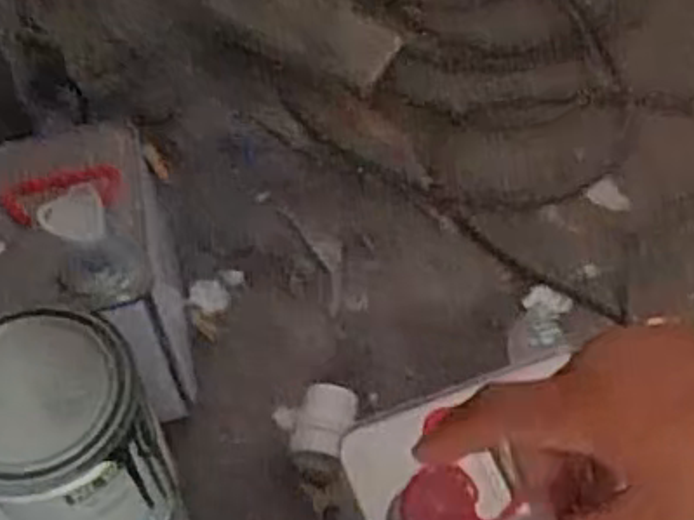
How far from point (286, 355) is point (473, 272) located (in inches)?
7.15

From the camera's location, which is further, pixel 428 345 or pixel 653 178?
pixel 653 178

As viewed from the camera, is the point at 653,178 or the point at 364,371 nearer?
the point at 364,371

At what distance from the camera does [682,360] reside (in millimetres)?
369

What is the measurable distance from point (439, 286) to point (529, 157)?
16.2 centimetres

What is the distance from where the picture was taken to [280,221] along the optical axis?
34.86 inches

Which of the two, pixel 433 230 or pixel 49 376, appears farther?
pixel 433 230

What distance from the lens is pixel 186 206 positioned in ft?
2.851

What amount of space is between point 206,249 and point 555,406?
20.55 inches

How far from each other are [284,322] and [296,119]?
18.8cm

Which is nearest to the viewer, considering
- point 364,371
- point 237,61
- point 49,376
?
point 49,376

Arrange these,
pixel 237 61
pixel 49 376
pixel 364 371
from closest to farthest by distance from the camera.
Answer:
1. pixel 49 376
2. pixel 364 371
3. pixel 237 61

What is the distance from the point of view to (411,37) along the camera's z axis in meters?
1.014

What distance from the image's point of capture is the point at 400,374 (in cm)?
83.7

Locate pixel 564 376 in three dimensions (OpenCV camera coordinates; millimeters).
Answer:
(81, 43, 382)

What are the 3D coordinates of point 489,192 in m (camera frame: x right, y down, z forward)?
(0.128, -0.061, 0.928)

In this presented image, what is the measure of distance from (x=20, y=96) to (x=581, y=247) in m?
0.487

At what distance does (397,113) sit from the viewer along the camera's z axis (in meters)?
0.951

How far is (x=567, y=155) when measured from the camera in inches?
37.26

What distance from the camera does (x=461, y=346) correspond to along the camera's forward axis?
2.806ft

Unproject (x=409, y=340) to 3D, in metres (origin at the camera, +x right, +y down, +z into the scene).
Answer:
(0.052, 0.067, 0.852)

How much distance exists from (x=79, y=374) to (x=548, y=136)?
1.902 feet

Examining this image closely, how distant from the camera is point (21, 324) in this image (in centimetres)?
51.9
